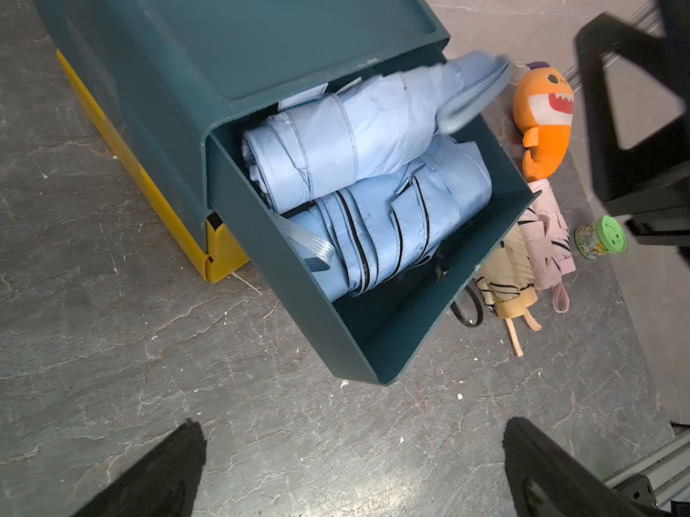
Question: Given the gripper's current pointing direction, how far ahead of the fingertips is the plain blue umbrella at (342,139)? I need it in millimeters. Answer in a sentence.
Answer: The remaining forward travel before the fingers are even with the plain blue umbrella at (342,139) is 112 millimeters.

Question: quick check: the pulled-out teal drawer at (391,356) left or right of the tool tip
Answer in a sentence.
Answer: Relative to the end effector, the pulled-out teal drawer at (391,356) falls on the right.

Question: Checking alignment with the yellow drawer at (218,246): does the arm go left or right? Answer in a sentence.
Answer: To reach the yellow drawer at (218,246), the hand has to go left.

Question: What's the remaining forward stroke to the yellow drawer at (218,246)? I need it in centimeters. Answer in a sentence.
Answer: The approach-axis offset between the TCP and the yellow drawer at (218,246) is 14.4 centimeters.

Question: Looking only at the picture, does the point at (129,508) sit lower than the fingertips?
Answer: Yes.

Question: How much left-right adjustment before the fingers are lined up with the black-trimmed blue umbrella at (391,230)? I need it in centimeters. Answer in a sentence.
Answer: I need to move sideways to line up with the black-trimmed blue umbrella at (391,230), and the move is 2.2 centimeters right.

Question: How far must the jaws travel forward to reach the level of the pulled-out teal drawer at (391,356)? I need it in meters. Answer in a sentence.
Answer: Only counting the approach direction, the pulled-out teal drawer at (391,356) is forward of the fingertip plane by 0.057 meters.

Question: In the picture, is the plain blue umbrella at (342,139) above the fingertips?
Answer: Yes.

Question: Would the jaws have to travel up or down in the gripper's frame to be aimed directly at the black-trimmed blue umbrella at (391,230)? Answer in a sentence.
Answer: In gripper coordinates, the vertical direction toward the black-trimmed blue umbrella at (391,230) is up.

